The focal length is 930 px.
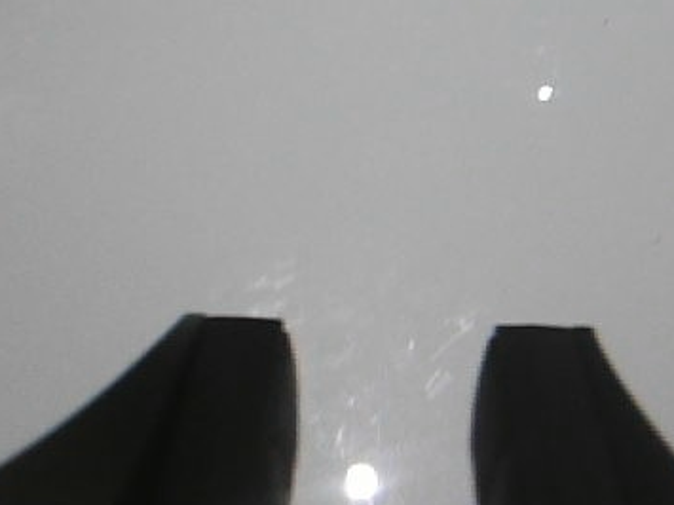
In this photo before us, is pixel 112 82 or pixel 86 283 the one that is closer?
pixel 86 283

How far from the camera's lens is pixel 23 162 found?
0.553 meters

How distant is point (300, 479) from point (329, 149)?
21.2 cm

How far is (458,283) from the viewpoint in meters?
0.467

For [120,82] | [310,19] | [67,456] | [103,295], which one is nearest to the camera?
[67,456]

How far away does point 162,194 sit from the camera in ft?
1.727

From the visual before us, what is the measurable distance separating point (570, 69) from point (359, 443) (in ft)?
0.989

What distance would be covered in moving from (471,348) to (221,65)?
0.278 meters

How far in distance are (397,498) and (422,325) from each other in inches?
3.51

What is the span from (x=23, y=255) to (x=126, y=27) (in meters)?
0.218

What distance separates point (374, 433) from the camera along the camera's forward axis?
41.1 cm

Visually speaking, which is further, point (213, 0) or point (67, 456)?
point (213, 0)

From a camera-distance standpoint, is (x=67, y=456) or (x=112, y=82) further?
(x=112, y=82)

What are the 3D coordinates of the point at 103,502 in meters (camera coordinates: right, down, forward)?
(-0.019, 0.020, 0.080)

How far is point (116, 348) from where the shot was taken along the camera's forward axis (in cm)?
45.3

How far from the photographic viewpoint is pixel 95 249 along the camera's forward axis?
1.641ft

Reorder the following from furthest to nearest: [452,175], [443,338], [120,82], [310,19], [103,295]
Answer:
[310,19]
[120,82]
[452,175]
[103,295]
[443,338]

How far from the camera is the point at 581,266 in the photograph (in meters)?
0.470

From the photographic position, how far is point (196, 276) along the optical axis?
0.482m

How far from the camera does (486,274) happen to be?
470 millimetres

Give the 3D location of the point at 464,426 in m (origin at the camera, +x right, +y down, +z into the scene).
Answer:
(0.055, 0.075, 0.410)

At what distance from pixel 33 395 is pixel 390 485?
16.8 cm

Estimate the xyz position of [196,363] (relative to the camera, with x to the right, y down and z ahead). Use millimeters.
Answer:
(-16, 12, 107)
